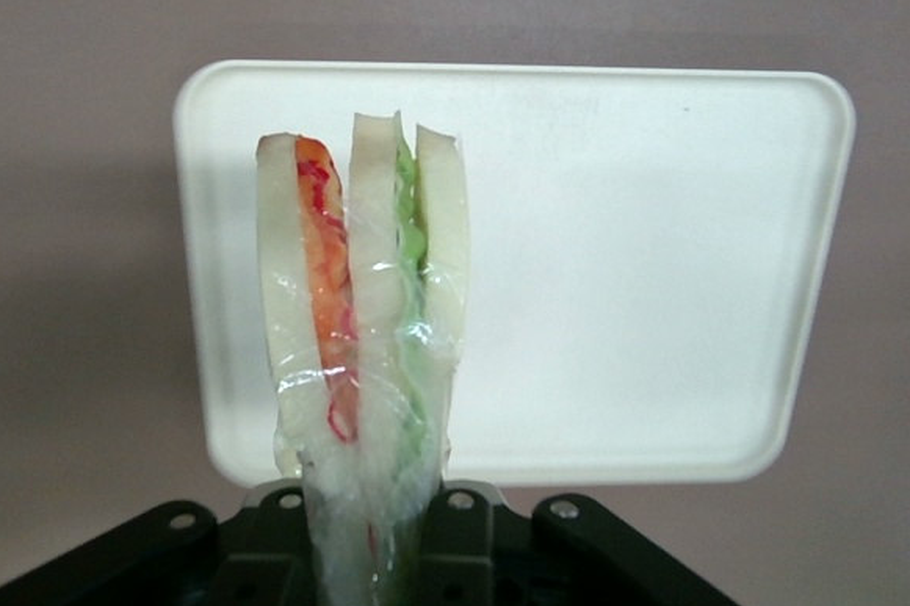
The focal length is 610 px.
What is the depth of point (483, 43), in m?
0.332
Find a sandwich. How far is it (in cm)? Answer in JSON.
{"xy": [364, 328], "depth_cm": 12.0}
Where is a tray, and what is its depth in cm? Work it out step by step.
Pixel: (641, 284)
Opposite edges: (507, 486), (515, 65)
Span in the image = sqrt((515 - 507)^2 + (486 - 65)^2) = 421 px
Physical span: about 27.2 cm
Distance = focal length * physical span / span in the image = 610 * 27.2 / 421 = 39.4 cm
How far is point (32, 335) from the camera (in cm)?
37.4
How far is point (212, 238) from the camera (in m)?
0.356
